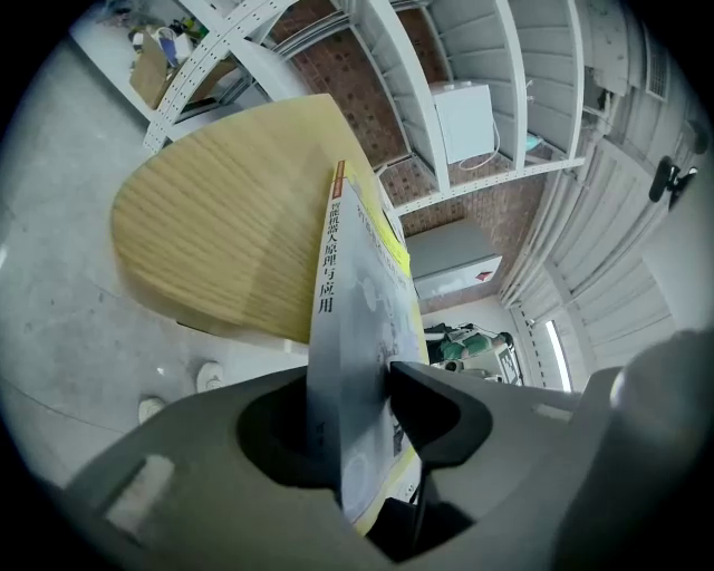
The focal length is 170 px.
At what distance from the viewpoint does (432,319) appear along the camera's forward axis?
13.415 feet

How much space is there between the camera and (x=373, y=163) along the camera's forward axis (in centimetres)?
112.6

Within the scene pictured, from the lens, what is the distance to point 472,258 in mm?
1311

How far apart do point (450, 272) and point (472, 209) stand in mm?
796

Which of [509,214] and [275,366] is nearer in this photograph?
[275,366]

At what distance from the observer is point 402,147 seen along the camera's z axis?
102.3 centimetres

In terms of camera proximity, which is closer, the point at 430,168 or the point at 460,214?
the point at 430,168

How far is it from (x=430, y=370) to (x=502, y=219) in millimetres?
2376

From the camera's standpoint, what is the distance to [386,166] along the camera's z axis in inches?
41.77

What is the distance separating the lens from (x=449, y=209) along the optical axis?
1508 millimetres

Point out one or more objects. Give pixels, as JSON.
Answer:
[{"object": "grey book", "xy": [366, 318]}]

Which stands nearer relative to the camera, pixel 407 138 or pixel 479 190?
pixel 407 138

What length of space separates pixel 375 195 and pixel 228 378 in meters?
0.832

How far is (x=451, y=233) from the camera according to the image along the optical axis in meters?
1.498

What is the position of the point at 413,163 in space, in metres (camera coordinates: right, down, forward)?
(0.433, -0.917, 1.132)

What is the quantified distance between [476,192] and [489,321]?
3388 millimetres

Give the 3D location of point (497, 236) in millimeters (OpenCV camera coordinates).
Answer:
(1844, -573, 1830)

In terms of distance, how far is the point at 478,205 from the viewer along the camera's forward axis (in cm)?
144.8
